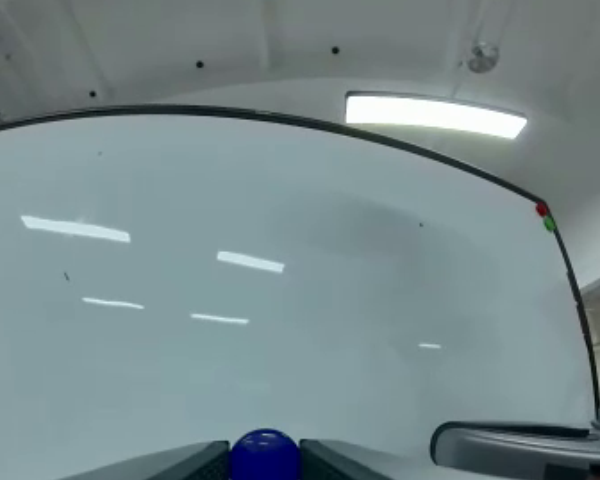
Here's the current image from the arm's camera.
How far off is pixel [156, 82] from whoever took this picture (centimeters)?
I'd estimate 214.1 cm.
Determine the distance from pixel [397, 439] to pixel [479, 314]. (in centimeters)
Just about 18.0 cm.
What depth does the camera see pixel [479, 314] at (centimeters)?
About 28.3 cm.
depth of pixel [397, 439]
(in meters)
Approximately 0.190 m.
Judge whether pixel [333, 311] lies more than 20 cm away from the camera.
Yes
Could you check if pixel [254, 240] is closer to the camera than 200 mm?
No
